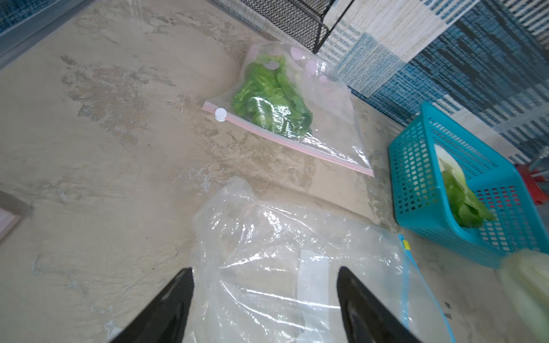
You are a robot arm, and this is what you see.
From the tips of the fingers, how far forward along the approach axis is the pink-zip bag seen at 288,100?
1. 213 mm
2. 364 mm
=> 1
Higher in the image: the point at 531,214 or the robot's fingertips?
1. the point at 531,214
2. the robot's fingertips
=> 1
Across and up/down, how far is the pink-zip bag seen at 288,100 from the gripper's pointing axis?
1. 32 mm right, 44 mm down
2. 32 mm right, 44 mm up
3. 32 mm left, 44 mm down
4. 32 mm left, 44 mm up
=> 2
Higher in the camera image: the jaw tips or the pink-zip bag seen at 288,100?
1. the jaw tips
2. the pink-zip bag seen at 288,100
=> 2
